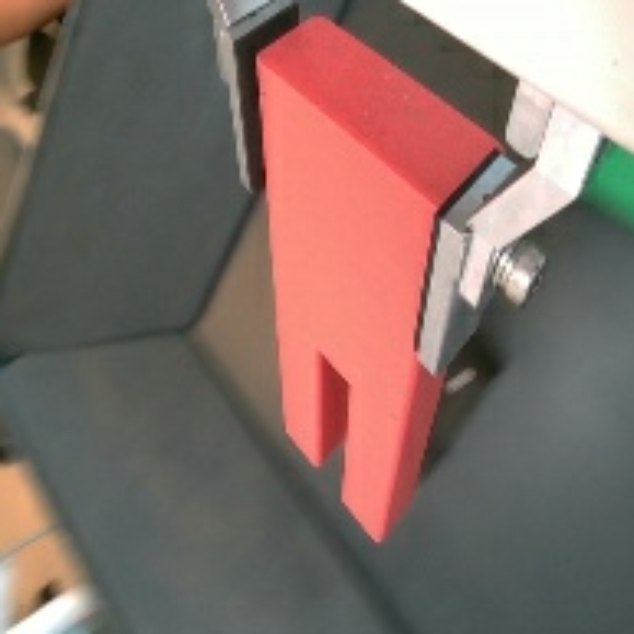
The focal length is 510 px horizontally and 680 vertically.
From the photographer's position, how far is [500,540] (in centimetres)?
46.2

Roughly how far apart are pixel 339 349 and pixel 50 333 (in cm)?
54.5

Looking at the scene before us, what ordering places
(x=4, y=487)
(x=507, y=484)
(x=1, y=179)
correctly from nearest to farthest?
(x=507, y=484), (x=1, y=179), (x=4, y=487)

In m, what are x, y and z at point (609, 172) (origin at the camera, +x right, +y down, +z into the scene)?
(0.210, -0.078, 0.365)

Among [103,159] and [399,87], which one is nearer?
[399,87]

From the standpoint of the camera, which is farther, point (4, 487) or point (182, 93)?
point (4, 487)

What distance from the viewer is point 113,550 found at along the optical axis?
52.7 cm

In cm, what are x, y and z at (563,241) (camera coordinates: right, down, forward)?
(20.7, -4.7, 42.6)

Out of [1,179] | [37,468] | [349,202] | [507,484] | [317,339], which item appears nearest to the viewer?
[349,202]

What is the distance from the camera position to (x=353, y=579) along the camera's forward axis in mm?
524

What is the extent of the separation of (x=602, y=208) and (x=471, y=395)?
0.159m

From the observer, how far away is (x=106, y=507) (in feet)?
1.784

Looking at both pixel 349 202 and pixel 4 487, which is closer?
pixel 349 202

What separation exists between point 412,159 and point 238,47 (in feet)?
0.174

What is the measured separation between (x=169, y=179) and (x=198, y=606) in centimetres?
33.4

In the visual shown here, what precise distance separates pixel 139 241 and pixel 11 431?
0.706 ft

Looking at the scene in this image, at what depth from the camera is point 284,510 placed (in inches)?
21.61

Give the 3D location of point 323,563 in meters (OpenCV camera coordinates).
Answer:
(0.007, 0.194, 0.529)

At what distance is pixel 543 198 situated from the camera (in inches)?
3.60

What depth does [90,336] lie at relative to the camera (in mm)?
616

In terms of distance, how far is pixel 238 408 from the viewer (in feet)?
1.955

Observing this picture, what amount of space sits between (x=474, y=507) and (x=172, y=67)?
0.432 meters

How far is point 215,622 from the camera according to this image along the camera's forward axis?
50.4cm
